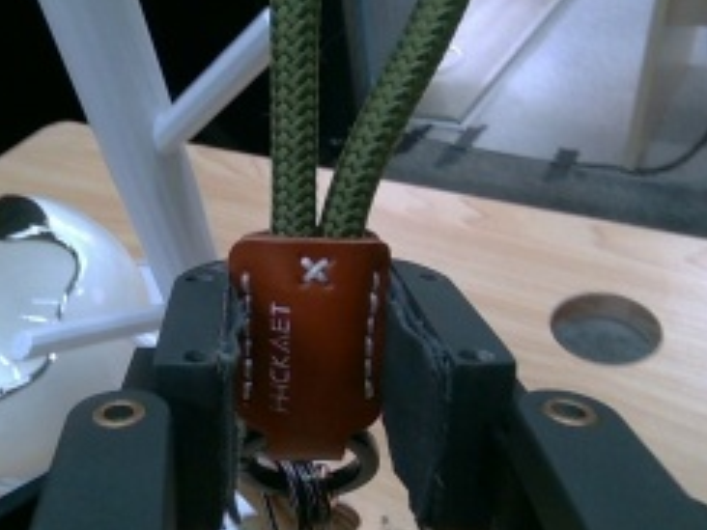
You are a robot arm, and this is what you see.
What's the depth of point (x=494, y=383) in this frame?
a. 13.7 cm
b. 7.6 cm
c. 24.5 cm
b.
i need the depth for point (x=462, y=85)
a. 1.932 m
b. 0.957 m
a.
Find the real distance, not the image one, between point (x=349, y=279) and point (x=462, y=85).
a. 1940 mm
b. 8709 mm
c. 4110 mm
a.
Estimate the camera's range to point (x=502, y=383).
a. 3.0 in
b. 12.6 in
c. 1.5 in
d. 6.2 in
a.
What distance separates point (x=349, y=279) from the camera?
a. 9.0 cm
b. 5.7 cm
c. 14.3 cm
a.
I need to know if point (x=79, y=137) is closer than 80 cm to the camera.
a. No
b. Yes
b.
